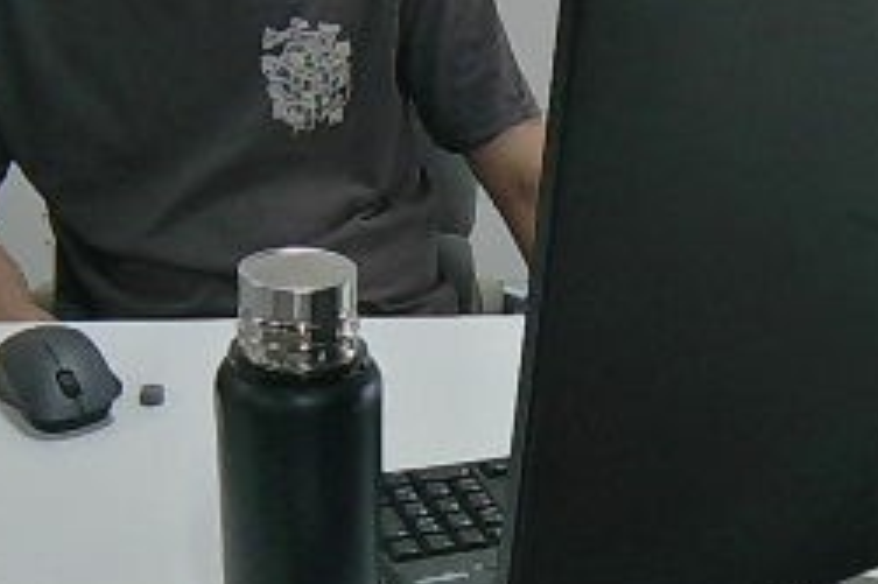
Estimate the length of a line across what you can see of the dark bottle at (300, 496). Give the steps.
True size: about 6.3 cm
Opposite edges: (222, 496), (372, 496)
Size in the image = 372 - 222 = 150 px
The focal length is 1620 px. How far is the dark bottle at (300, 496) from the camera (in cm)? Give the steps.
Distance = focal length * true size / size in the image = 1620 * 6.3 / 150 = 68.0 cm
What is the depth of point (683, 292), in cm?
53.9
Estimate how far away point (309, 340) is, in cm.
66.7
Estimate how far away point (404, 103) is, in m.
1.461
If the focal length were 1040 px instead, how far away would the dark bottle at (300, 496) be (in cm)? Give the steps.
Distance = focal length * true size / size in the image = 1040 * 6.3 / 150 = 43.7 cm
